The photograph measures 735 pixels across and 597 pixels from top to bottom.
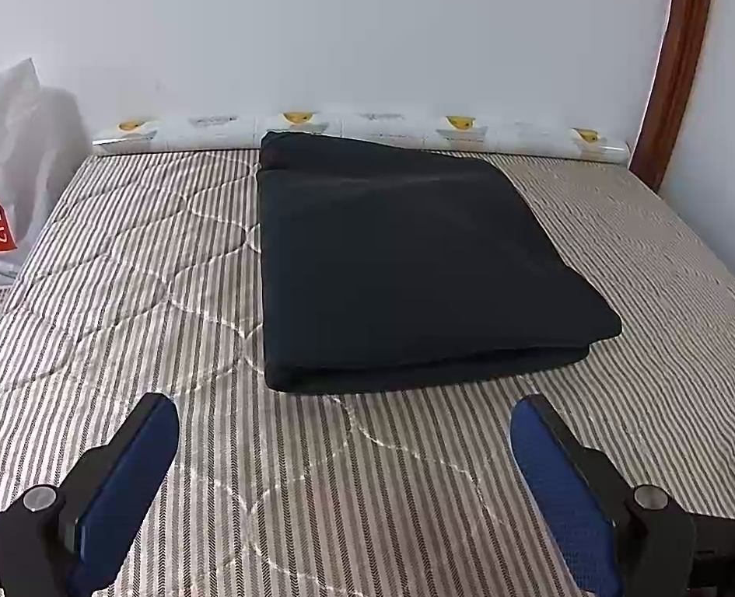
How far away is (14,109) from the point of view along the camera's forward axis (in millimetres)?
462

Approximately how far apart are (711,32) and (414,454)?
84.0 centimetres

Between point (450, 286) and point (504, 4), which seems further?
point (504, 4)

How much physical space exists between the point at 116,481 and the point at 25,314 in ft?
1.29

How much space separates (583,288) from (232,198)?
0.39 metres

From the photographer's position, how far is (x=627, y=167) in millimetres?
752

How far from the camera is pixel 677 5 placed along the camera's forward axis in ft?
1.92

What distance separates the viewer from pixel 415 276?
36.6 cm

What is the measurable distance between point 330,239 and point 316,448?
173 mm

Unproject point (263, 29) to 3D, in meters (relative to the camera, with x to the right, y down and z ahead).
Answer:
(-0.139, -0.365, 0.561)

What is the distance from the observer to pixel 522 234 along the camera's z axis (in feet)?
1.33

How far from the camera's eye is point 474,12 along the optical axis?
1.934 ft

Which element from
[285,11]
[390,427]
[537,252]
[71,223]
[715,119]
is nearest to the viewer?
[390,427]

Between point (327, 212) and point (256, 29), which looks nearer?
point (327, 212)

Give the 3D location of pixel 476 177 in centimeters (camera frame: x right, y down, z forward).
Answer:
(11.4, -12.4, 47.5)

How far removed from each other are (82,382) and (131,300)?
0.10 meters

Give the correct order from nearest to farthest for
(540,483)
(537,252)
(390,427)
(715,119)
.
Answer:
1. (540,483)
2. (390,427)
3. (537,252)
4. (715,119)

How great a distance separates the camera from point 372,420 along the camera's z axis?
327mm

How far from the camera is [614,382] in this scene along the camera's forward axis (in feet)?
1.26

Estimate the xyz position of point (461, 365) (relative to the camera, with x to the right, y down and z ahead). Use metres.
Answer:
(0.071, 0.051, 0.352)

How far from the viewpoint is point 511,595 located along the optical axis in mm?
240

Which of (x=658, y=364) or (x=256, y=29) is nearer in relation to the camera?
(x=658, y=364)

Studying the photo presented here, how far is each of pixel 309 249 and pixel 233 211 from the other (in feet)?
0.58
